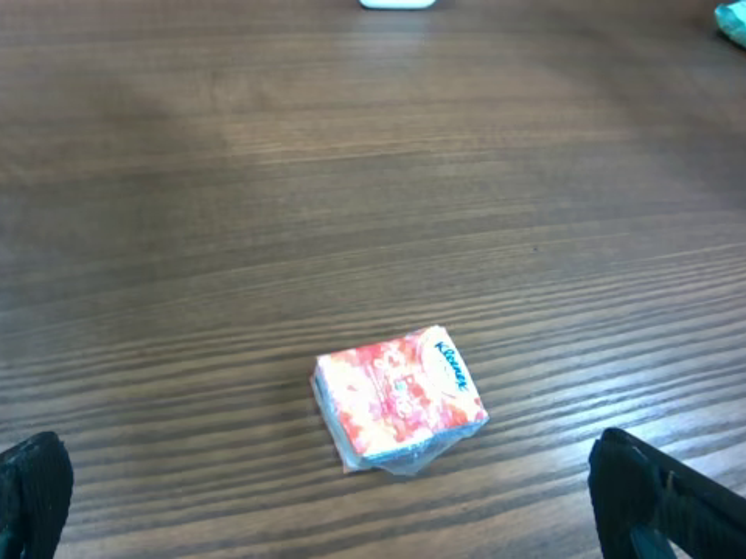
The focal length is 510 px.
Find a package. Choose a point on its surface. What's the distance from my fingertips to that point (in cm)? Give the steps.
Where the fingertips would meet: pixel (327, 459), depth ≈ 9.5 cm
Package: pixel (395, 388), depth ≈ 23.9 cm
Ahead = object depth - fingertip depth = 23.9 - 9.5 = 14.4 cm
Right of the fingertips ≈ 3.1 cm
Down from the fingertips ≈ 1.7 cm
Straight-line distance = sqrt(ahead^2 + right^2 + down^2) = sqrt(14.4^2 + 3.1^2 + 1.7^2) = 14.8 cm
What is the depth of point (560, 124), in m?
0.43
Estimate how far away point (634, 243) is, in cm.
36.4
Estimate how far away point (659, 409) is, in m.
0.29
